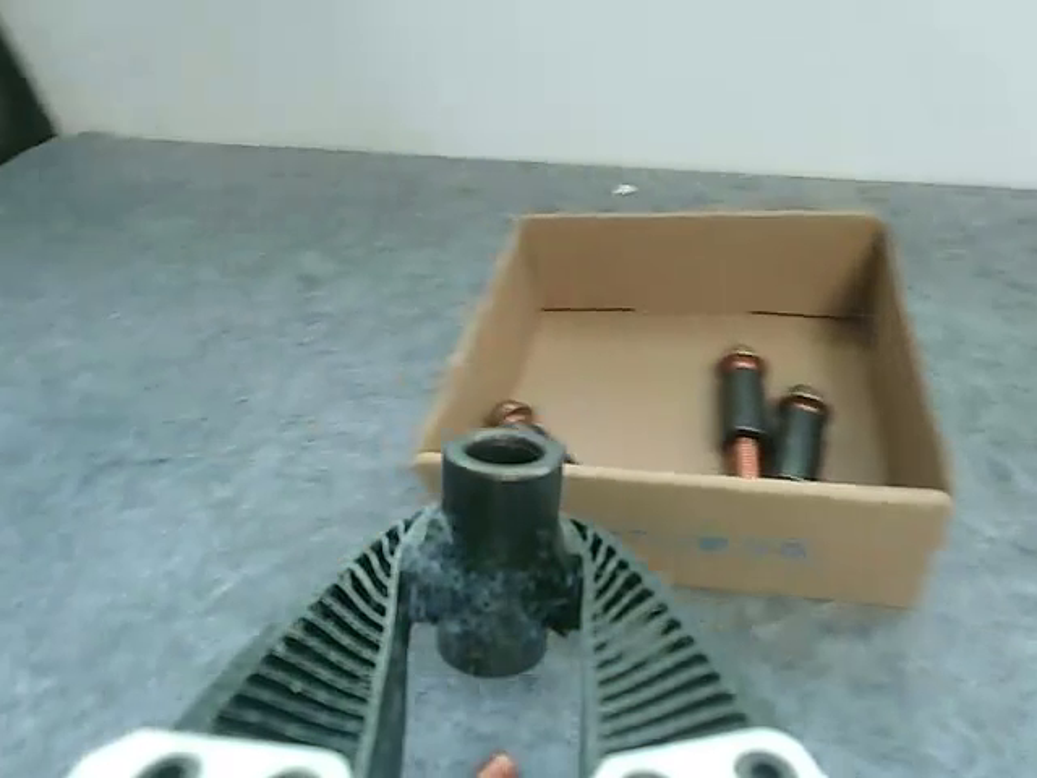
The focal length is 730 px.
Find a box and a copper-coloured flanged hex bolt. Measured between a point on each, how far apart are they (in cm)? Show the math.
Box: pixel (603, 324), depth ≈ 34.8 cm
Copper-coloured flanged hex bolt: pixel (742, 404), depth ≈ 27.4 cm
Offset across the image ≈ 5.8 cm
Depth offset = 34.8 - 27.4 = 7.4 cm
Total distance = sqrt(offset across the image^2 + depth offset^2) = sqrt(5.8^2 + 7.4^2) = 9.4 cm
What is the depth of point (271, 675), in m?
0.08
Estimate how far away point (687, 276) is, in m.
0.33
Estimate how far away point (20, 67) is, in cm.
61.7
